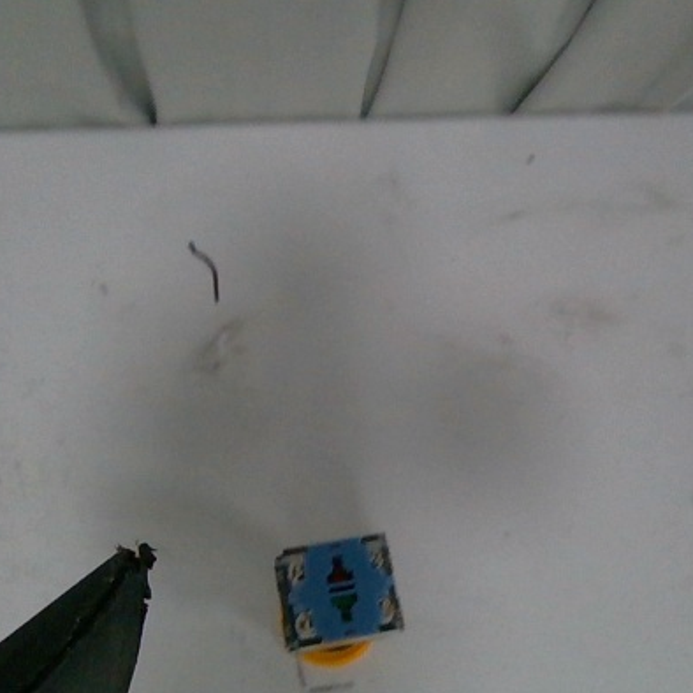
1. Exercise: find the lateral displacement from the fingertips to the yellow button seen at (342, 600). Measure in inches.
Close to 0.6 inches left.
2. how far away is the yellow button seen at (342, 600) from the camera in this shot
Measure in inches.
Maybe 8.2 inches.
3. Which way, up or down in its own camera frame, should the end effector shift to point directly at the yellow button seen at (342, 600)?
Go down.
